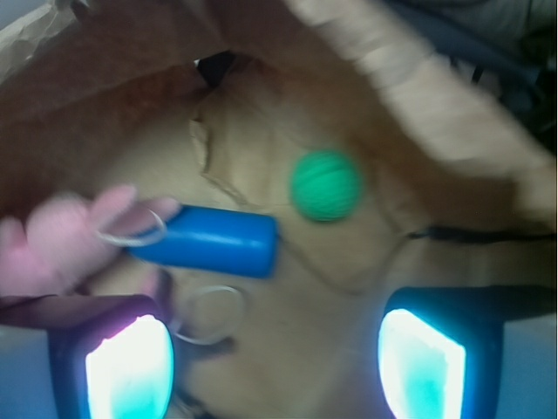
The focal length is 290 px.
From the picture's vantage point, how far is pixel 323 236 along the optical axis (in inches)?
6.55

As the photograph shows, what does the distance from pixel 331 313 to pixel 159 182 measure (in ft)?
0.405

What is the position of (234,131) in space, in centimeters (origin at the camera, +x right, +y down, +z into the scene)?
(-1.8, -4.6, 16.2)

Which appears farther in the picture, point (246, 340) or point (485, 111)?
point (246, 340)

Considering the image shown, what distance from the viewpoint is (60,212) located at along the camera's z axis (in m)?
0.112

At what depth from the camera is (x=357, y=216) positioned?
0.546 ft

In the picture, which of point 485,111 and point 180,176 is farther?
point 180,176

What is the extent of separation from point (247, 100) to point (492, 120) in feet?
0.392

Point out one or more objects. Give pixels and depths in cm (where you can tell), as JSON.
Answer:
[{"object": "metal ring", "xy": [208, 312]}, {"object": "blue cylinder", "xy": [210, 240], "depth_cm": 13.5}, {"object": "green ball", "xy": [323, 185], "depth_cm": 13.9}, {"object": "pink toy", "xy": [61, 245]}]

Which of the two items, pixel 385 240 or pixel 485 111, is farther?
pixel 385 240

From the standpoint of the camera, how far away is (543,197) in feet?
0.221

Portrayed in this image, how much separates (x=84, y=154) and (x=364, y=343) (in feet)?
0.606

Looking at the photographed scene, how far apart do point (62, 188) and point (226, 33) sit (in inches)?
4.45

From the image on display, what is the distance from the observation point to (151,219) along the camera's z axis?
0.125 m

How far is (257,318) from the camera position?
0.164 metres

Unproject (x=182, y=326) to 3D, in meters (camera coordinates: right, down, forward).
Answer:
(-0.046, 0.063, 0.159)

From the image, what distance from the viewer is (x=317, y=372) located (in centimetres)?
16.3

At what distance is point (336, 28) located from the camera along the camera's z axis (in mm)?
71
